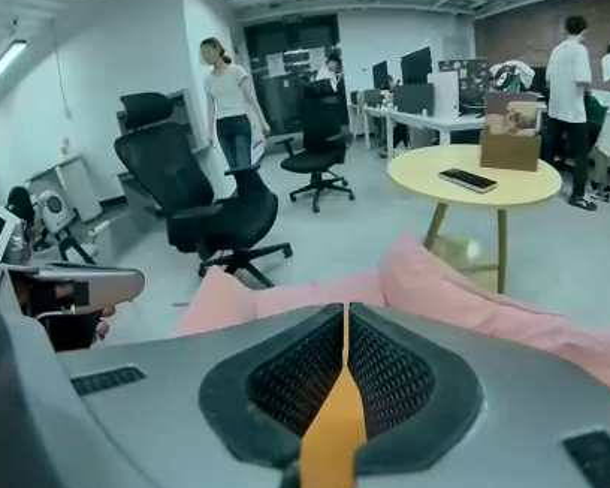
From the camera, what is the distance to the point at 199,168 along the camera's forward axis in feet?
4.38

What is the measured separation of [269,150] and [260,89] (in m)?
1.28

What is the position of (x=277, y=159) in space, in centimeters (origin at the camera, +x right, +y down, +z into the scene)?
(-50.8, -143.5, 374.8)

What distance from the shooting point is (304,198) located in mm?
2308

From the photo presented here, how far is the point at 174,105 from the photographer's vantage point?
1847 millimetres

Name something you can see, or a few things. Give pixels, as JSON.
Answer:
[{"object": "pink seat", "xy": [570, 334]}]

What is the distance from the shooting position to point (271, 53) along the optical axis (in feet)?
11.43

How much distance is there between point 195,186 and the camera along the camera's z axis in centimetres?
126.7

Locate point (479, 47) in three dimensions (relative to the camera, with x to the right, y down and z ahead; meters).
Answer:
(3.500, -3.932, 2.663)

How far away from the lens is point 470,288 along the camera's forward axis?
0.36 metres

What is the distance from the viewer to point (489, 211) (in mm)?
1448

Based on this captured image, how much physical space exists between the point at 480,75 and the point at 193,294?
2.37 metres

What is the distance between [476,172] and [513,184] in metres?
0.13

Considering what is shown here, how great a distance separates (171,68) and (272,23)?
2.96 m

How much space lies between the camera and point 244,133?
1843mm

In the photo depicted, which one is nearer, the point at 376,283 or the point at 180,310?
the point at 376,283

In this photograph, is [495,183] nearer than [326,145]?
Yes

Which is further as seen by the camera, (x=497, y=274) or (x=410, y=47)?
(x=410, y=47)
